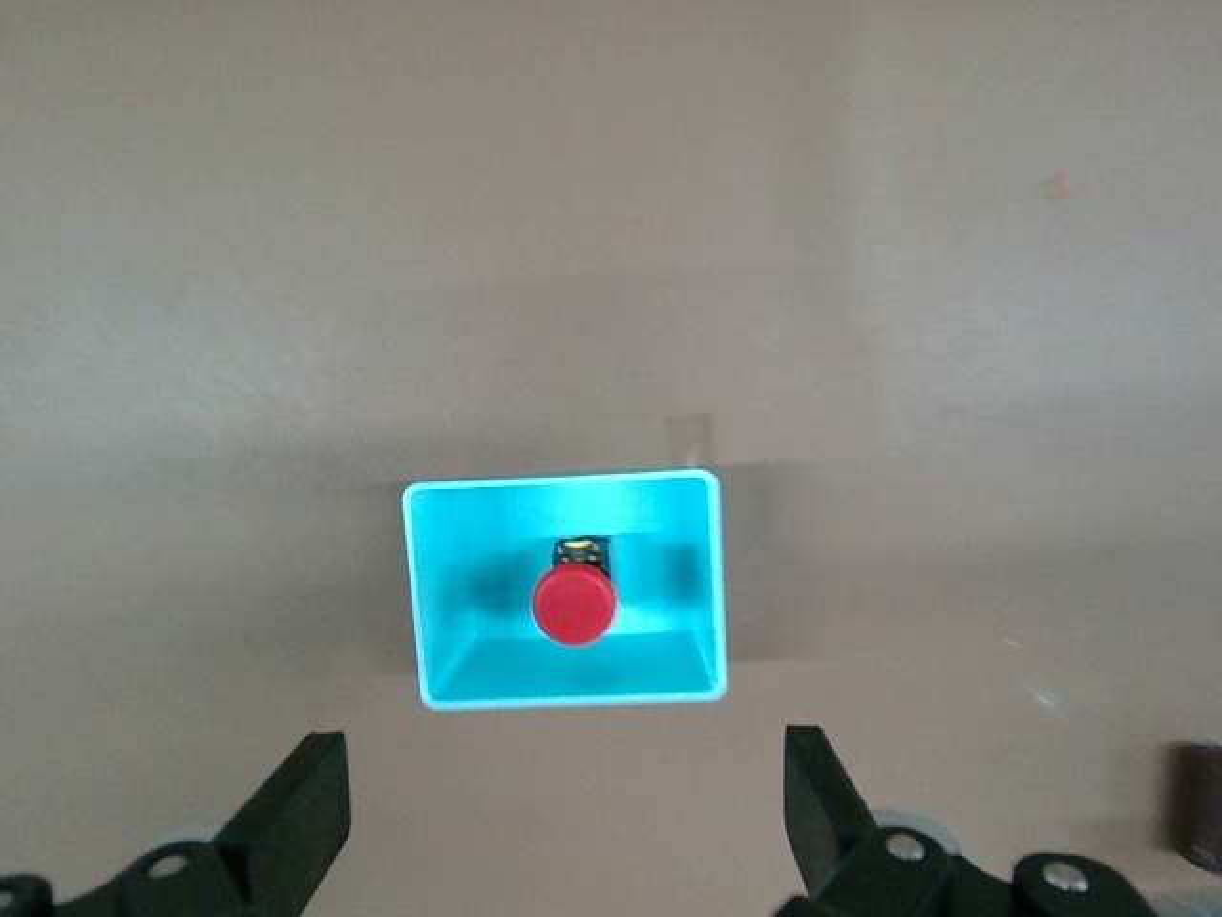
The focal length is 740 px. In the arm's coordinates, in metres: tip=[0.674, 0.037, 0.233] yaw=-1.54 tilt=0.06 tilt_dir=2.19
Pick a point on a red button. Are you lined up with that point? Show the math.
Red button: pixel (575, 597)
Spot straight below the gripper: (621, 525)
Error right in the picture ≈ -0.018 m
Error up in the picture ≈ -0.016 m
Picture right, in the arm's axes = (cos(yaw), sin(yaw)) = (cos(-1.54), sin(-1.54)) = (0.031, -1.000)
Picture up, in the arm's axes = (-sin(yaw), cos(yaw)) = (1.000, 0.031)
Move = error right × picture right + error up × picture up = -0.018 × (0.031, -1.000) + (-0.016) × (1.000, 0.031) = (-0.017, 0.018) m
Target = tip + move = (0.674, 0.037) + (-0.017, 0.018) = (0.657, 0.055) m
Length of the move = √((-0.017)² + 0.018²) = 0.025 m
Lined up (within 0.02 m)? 0.025 ≥ 0.02, so no
